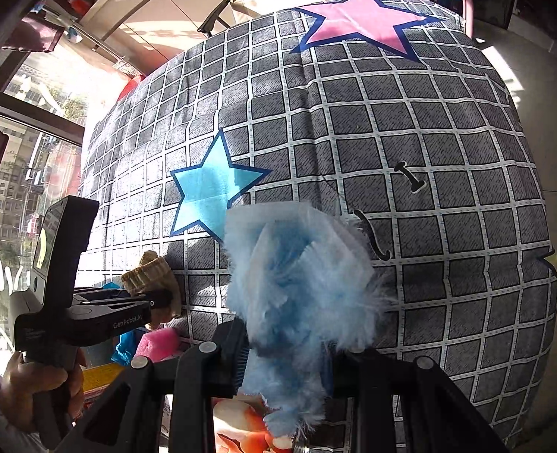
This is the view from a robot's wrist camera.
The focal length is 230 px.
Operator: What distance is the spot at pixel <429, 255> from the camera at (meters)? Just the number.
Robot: 0.157
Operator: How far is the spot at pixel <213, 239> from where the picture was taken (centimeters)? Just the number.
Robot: 23.0
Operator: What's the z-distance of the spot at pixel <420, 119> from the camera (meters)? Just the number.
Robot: 0.174
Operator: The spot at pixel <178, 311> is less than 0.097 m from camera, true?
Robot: no
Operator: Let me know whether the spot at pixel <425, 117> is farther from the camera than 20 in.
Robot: no
